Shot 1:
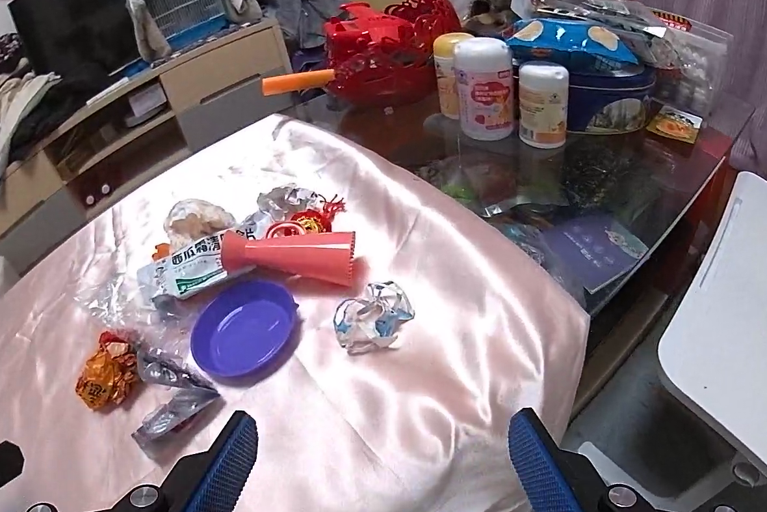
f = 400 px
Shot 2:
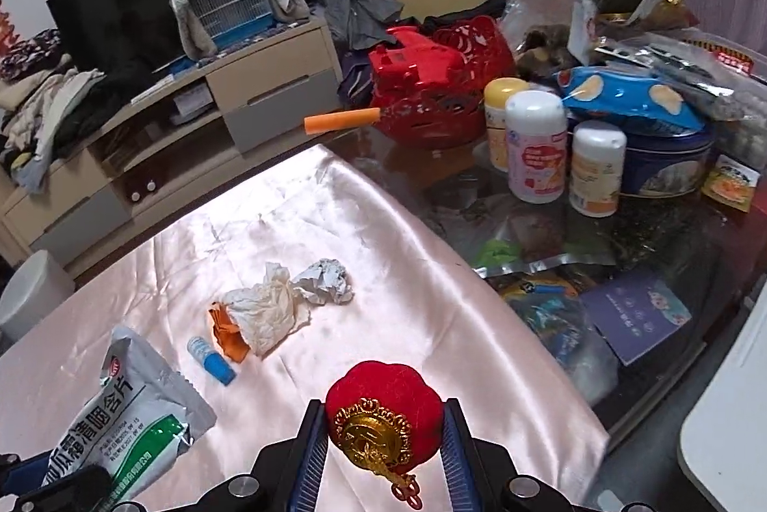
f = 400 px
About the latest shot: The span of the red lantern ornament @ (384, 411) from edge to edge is 0.037 meters.
